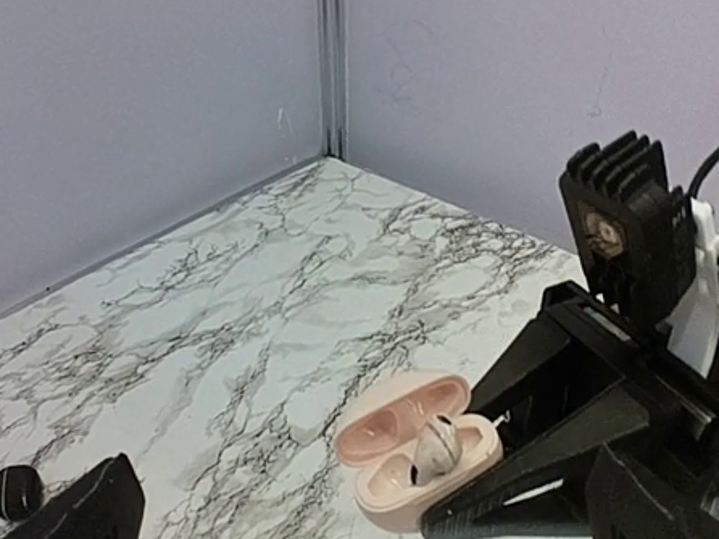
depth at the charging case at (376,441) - 0.16 m
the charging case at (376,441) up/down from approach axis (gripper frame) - 0.05 m down
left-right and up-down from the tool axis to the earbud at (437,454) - 0.02 m right, then 0.04 m down
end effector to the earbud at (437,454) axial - 0.04 m
